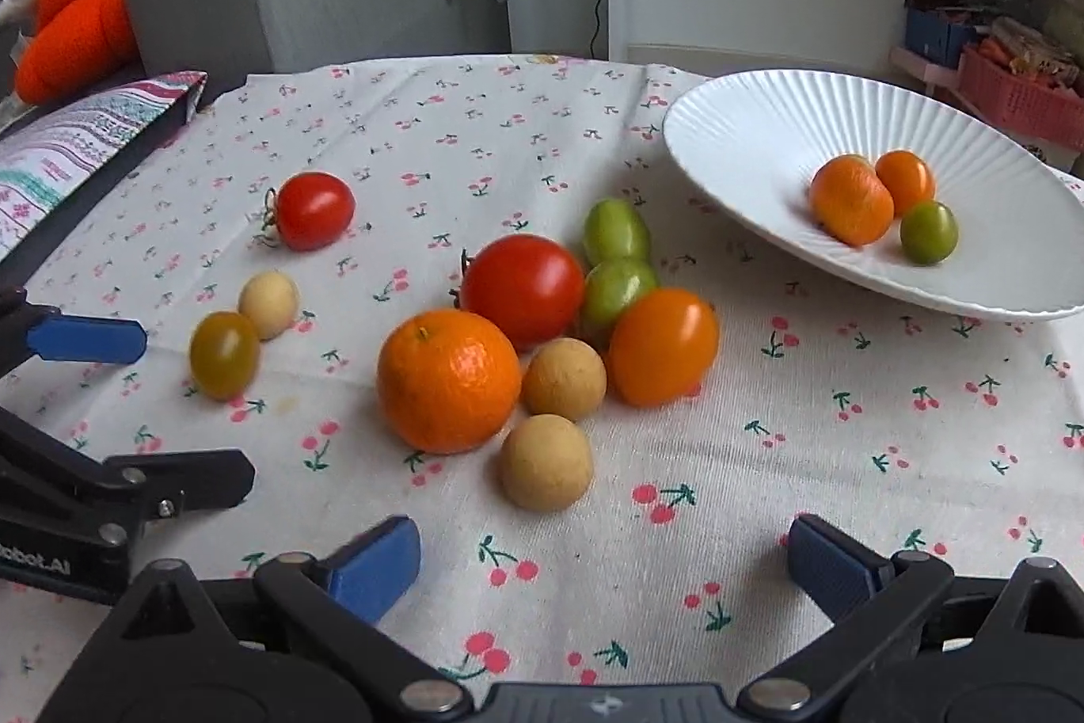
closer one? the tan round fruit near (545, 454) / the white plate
tan round fruit
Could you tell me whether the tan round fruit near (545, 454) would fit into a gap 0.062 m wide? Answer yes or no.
yes
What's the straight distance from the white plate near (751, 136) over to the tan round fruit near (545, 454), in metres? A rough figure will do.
0.20
